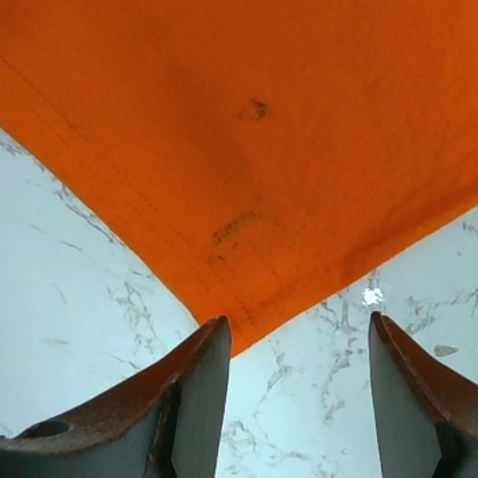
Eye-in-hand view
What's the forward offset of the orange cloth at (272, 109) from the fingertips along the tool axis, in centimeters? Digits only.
8.2
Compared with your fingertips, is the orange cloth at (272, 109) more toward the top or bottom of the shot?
Top
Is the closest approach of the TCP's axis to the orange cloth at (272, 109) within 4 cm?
Yes
